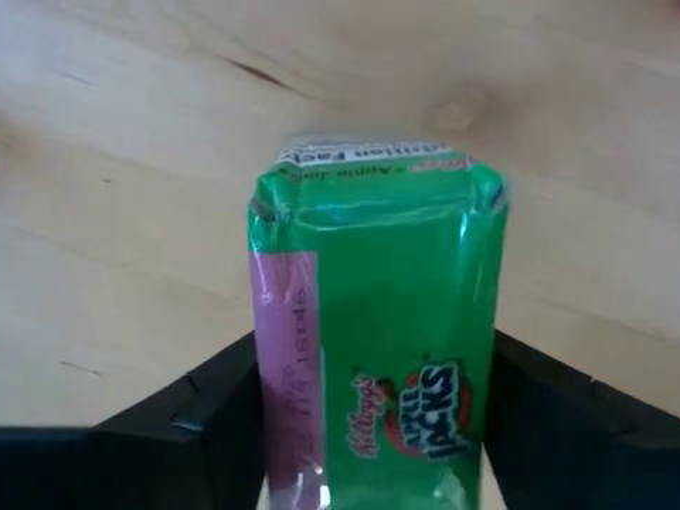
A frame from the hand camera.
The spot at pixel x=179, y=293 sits 8.4 inches from the camera.
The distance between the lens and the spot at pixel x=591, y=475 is 2.4 inches.
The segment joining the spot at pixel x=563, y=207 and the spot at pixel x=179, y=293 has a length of 6.7 inches.
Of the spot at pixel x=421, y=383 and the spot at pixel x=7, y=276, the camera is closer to the spot at pixel x=421, y=383.
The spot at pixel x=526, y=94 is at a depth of 6.8 inches.
